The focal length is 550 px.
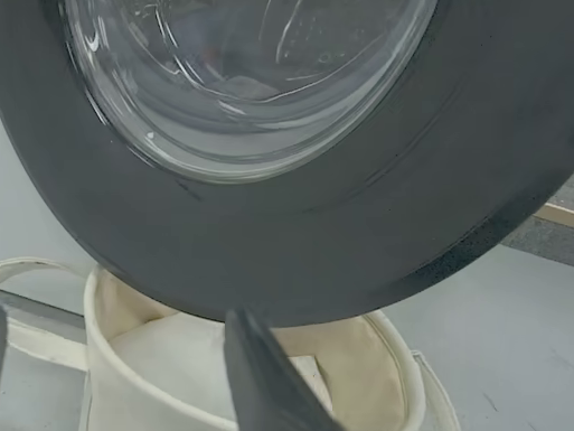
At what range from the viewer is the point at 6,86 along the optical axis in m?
0.50

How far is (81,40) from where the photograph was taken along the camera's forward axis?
1.660 ft

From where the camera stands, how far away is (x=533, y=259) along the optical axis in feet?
4.40

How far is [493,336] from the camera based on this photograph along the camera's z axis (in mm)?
1046

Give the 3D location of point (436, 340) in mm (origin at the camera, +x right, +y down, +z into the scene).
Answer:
(238, 207, 984)

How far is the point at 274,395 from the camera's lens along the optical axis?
75mm

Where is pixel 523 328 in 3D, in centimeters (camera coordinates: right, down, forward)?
(40.7, 20.4, 110.2)

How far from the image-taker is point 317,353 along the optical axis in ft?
2.16

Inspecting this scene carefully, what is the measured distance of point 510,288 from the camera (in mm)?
1206

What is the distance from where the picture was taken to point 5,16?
1.544ft

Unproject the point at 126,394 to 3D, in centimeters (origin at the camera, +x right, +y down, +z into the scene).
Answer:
(-12.3, 14.2, 41.4)

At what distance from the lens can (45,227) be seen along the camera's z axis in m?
0.64
